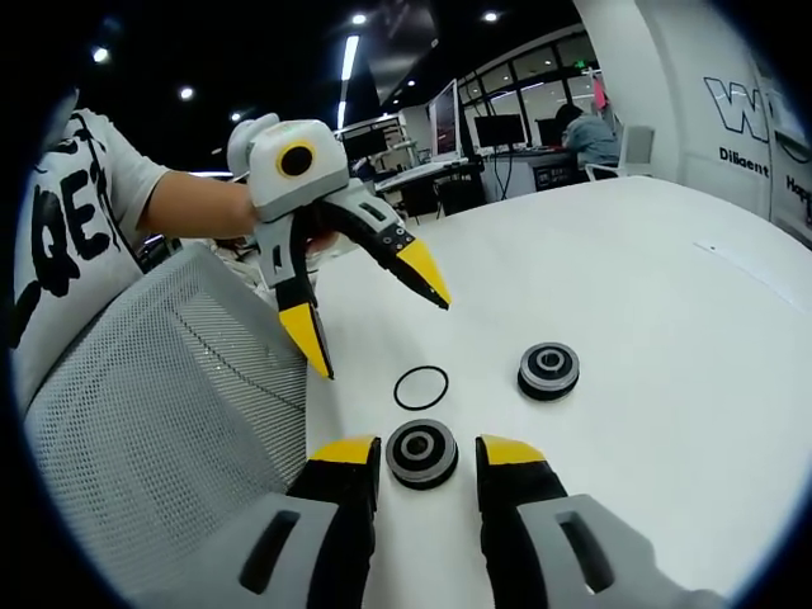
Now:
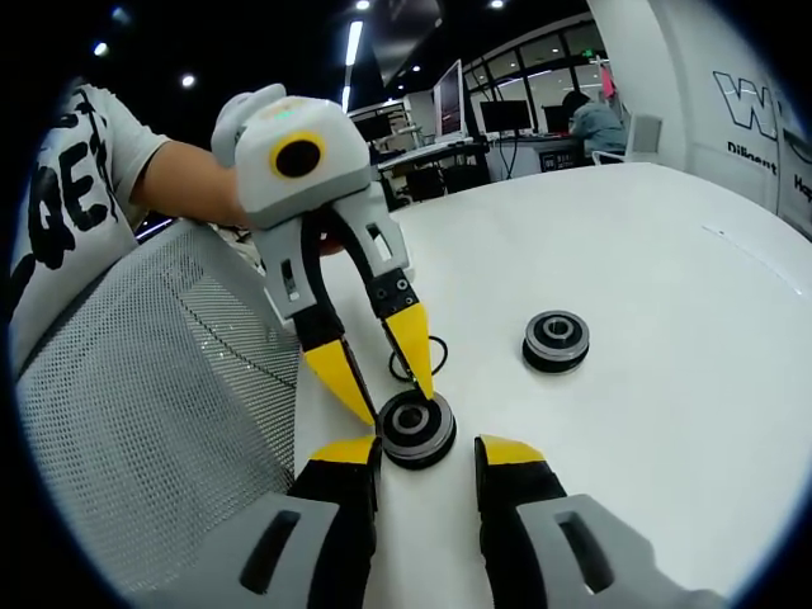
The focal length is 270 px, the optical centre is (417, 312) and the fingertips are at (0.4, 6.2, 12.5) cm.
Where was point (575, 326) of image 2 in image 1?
[566, 358]
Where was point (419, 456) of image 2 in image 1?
[424, 479]
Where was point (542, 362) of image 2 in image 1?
[536, 391]
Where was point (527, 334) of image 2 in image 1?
[521, 365]
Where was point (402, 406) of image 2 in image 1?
[410, 435]
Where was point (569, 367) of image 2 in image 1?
[561, 395]
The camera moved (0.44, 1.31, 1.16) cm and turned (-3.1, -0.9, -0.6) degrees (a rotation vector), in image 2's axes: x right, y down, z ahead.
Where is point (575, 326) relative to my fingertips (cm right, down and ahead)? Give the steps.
Match in image 1: (566, 358)
Lens distortion: too large to triangulate
Depth: about 14.5 cm
Right of the camera: about 9.7 cm
Down from the camera: about 0.9 cm
From the fingertips = (right, down, depth) - fingertips = (9.7, 0.9, 14.5) - (0.4, 6.2, 12.5) = (9.3, -5.3, 2.0) cm
Would closing now pinch that exact spot? no
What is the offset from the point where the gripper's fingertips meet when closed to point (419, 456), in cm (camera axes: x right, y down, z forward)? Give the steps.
Match in image 1: (424, 479)
Lens distortion: too large to triangulate
Depth: about 11.5 cm
Right of the camera: about 0.1 cm
Down from the camera: about 6.8 cm
From the fingertips = (right, down, depth) - fingertips = (0.1, 6.8, 11.5) - (0.4, 6.2, 12.5) = (-0.3, 0.6, -1.0) cm
Would closing now pinch that exact spot? yes
